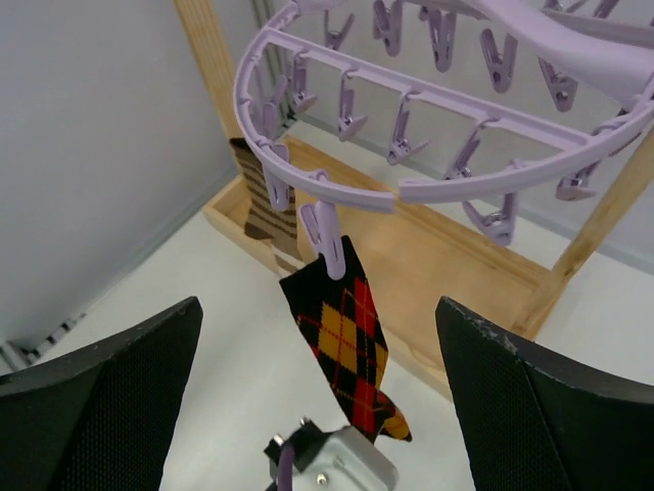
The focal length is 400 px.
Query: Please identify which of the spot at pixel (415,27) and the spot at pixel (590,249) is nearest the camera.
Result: the spot at pixel (590,249)
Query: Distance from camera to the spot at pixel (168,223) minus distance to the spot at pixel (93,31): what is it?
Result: 266 mm
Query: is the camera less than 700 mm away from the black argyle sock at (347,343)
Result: yes
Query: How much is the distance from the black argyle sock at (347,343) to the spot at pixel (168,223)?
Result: 636 mm
